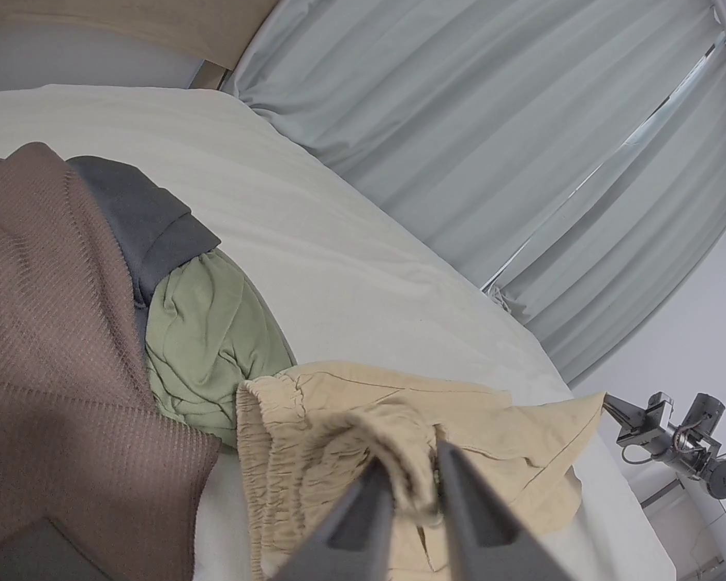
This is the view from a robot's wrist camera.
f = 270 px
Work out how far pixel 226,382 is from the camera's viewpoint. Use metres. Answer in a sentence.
Looking through the camera, pixel 226,382 is about 0.143 m away.
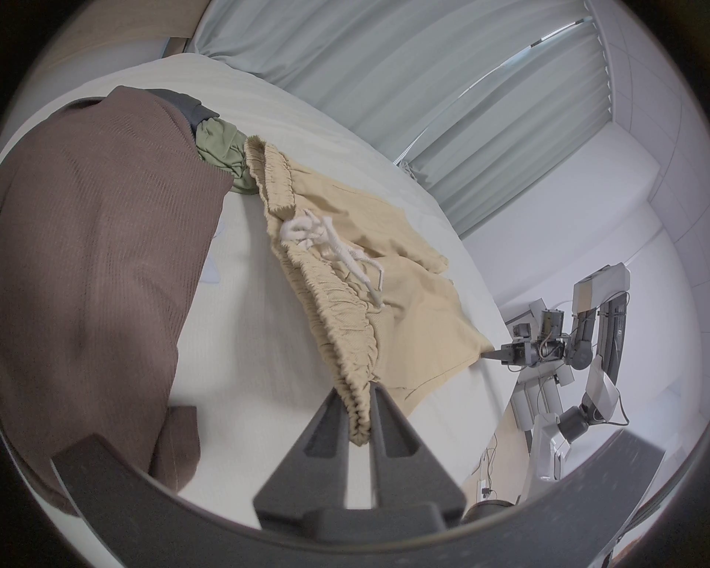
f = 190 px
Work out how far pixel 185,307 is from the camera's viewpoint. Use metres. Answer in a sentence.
Looking through the camera, pixel 185,307 is about 0.105 m away.
